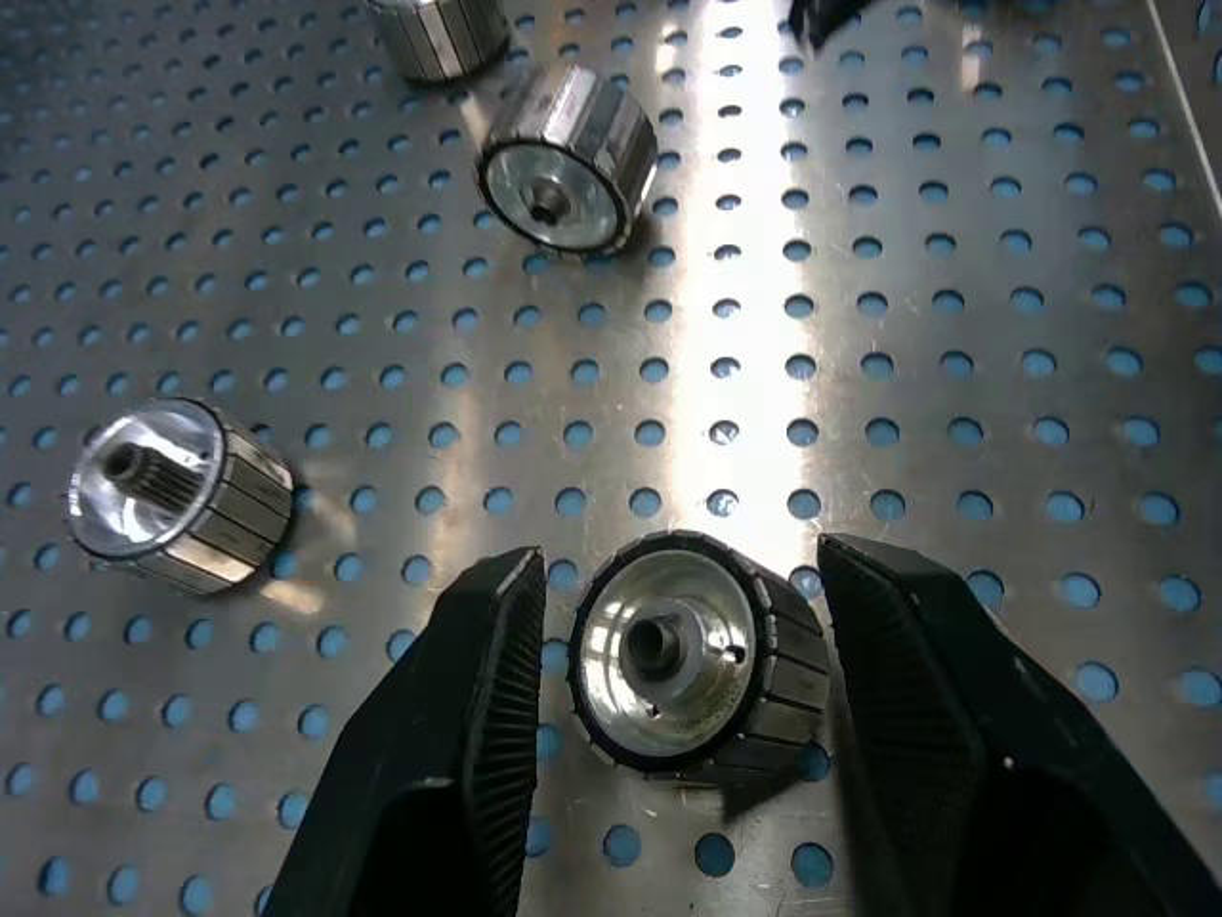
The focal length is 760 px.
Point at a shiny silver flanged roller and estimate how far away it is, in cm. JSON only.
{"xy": [697, 650], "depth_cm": 10.3}
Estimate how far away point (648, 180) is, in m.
0.17
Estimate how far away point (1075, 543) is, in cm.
13.2
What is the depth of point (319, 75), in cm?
23.6
